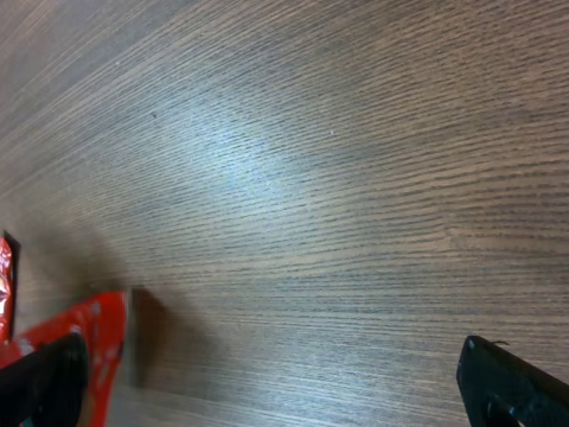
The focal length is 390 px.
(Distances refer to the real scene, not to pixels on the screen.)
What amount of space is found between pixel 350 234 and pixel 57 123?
242 millimetres

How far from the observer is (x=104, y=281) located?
0.961 ft

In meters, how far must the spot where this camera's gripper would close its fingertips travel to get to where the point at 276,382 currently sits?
0.142

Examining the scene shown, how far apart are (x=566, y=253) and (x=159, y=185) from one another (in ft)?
0.688

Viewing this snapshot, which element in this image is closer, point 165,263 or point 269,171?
point 269,171

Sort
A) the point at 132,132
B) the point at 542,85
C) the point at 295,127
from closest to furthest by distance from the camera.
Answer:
the point at 542,85
the point at 295,127
the point at 132,132

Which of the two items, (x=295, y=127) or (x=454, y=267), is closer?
(x=454, y=267)

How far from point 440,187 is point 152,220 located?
178mm

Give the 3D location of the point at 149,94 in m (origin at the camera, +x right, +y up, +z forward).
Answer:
(-0.082, 0.072, 0.231)

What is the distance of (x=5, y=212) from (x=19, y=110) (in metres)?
0.108

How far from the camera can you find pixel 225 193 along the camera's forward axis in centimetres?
21.5

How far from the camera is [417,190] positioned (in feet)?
0.532

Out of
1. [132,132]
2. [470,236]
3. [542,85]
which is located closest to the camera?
[542,85]

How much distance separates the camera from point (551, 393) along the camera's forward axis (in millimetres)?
67

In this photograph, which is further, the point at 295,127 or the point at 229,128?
the point at 229,128

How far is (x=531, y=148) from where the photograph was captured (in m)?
0.139

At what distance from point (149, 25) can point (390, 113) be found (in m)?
0.152

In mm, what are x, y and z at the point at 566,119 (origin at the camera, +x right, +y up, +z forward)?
(96, 32, 133)

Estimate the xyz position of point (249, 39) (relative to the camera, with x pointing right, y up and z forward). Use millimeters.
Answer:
(-17, 86, 189)

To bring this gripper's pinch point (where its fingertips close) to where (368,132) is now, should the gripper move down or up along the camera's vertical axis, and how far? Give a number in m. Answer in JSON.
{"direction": "up", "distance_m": 0.070}

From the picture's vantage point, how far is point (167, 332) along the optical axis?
0.870 ft

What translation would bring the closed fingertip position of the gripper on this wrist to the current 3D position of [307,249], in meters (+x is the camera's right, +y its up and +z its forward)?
(0.014, 0.016, 0.100)

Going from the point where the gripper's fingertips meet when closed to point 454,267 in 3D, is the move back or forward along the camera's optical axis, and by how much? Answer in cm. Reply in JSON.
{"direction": "forward", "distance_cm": 6.5}

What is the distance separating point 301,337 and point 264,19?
0.532 ft

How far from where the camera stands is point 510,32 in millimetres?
136

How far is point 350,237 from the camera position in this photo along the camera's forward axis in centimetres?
18.2

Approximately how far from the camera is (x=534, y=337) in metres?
0.150
